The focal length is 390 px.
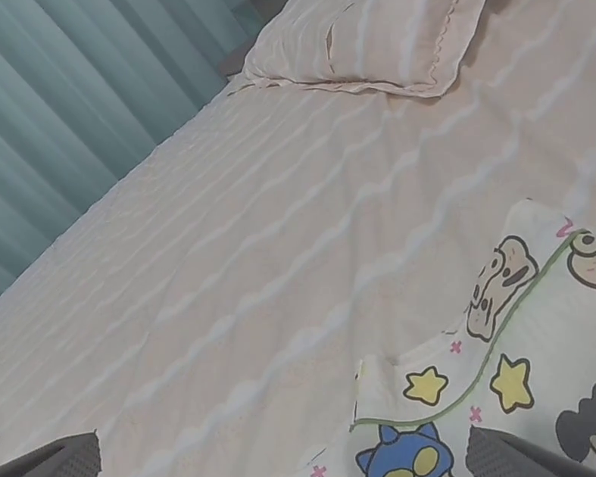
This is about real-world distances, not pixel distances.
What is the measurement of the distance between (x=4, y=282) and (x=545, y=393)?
1702 millimetres

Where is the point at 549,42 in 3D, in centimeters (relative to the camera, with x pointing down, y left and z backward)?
(-20.7, -26.8, -35.0)

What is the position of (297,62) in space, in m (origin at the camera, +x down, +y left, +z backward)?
(-0.310, -0.001, -0.658)

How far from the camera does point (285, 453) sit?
0.668 feet

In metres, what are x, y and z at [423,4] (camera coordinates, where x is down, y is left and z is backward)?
(-0.278, -0.152, -0.417)

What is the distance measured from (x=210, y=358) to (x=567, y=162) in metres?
0.302

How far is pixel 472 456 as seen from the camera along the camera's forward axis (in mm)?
90

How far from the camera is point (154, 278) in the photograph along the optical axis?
467mm

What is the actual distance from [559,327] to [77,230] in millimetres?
1128

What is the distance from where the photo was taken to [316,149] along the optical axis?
1.500 ft

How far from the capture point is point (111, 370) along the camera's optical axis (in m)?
0.370

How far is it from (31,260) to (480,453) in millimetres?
1632

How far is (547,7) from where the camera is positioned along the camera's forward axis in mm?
399

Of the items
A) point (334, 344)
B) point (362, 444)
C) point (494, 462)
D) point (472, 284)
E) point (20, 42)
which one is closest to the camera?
point (494, 462)

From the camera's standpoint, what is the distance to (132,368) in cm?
35.0

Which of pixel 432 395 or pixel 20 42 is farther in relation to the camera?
pixel 20 42

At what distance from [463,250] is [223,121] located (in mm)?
714

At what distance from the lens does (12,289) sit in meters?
1.043

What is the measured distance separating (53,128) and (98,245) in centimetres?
78.4

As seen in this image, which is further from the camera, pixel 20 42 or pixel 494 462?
pixel 20 42

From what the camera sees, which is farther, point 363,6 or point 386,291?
point 363,6

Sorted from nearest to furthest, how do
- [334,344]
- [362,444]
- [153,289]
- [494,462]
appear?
[494,462] < [362,444] < [334,344] < [153,289]

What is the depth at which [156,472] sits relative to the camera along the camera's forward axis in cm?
24.0
